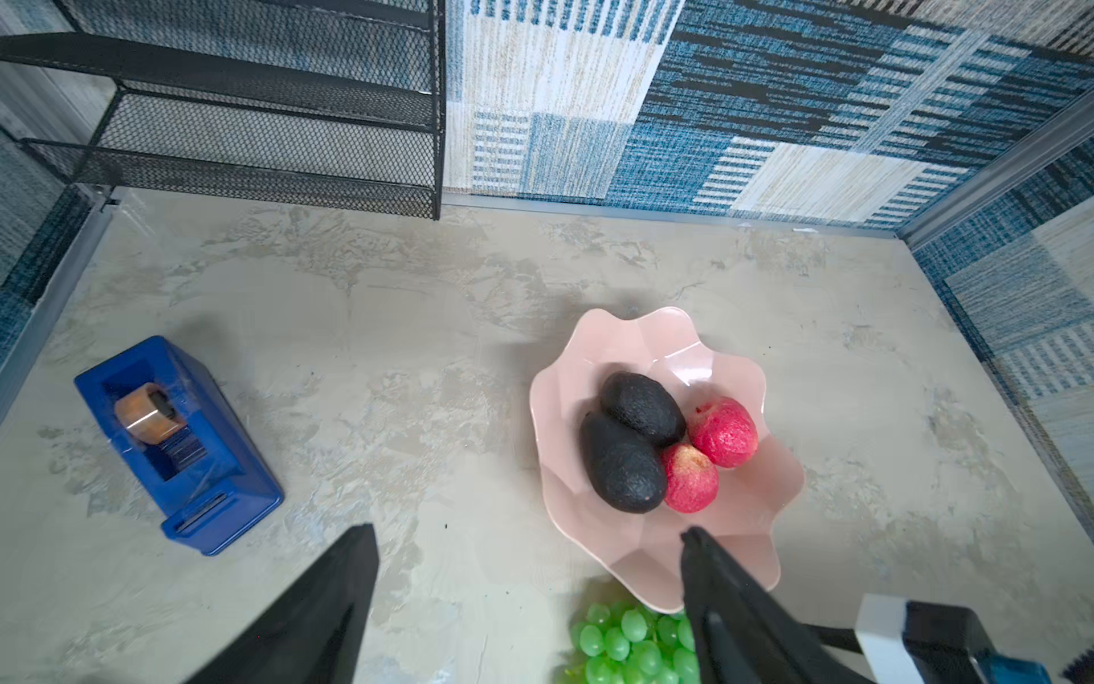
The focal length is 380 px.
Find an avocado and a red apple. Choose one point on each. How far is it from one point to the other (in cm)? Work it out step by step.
Avocado: pixel (624, 468), depth ≈ 32.3 cm
Red apple: pixel (719, 423), depth ≈ 34.8 cm
Offset in the image plane ≈ 9.8 cm
Depth offset = 34.8 − 32.3 = 2.5 cm
Distance = √(offset in the image plane² + depth offset²) = √(9.8² + 2.5²) = 10.1 cm
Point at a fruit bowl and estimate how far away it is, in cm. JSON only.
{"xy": [651, 345], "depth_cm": 41.5}
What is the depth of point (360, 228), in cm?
46.6
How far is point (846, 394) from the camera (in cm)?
47.7
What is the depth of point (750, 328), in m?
0.499
